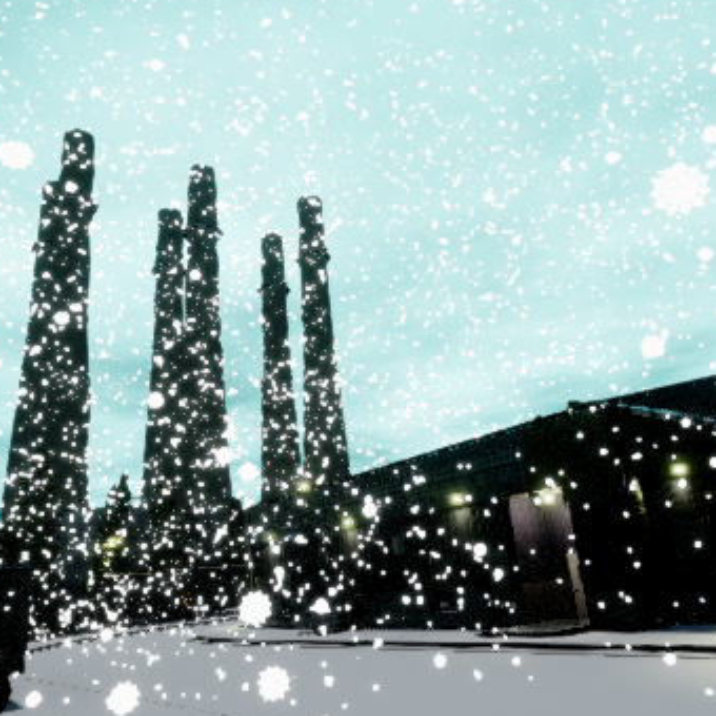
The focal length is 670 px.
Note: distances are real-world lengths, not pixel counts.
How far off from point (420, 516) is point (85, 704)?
58.4 ft

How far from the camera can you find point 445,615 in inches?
1201

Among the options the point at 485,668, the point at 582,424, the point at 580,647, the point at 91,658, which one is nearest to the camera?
the point at 485,668

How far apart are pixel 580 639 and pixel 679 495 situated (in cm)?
778

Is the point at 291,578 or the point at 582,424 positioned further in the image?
the point at 291,578

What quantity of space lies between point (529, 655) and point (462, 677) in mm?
3966

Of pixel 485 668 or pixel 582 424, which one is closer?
pixel 485 668

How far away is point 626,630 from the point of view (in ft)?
75.0

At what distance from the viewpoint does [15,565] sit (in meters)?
19.3

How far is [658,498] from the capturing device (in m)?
25.6

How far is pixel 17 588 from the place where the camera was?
754 inches

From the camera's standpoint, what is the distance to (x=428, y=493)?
107ft

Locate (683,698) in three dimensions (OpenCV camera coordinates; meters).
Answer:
(6.39, 6.70, 13.20)

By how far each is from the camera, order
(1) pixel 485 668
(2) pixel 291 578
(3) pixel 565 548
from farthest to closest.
(2) pixel 291 578, (3) pixel 565 548, (1) pixel 485 668

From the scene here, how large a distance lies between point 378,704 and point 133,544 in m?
68.7

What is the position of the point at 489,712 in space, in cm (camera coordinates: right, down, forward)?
(265, 714, 1359)

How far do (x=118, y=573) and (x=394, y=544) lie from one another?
4865cm

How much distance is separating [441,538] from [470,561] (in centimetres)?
211

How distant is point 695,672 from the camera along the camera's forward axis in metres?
15.8

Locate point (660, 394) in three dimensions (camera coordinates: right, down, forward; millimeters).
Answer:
(12649, 1643, 27868)

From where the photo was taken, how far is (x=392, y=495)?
114 feet

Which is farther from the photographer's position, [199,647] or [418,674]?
[199,647]

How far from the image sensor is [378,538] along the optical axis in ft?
116
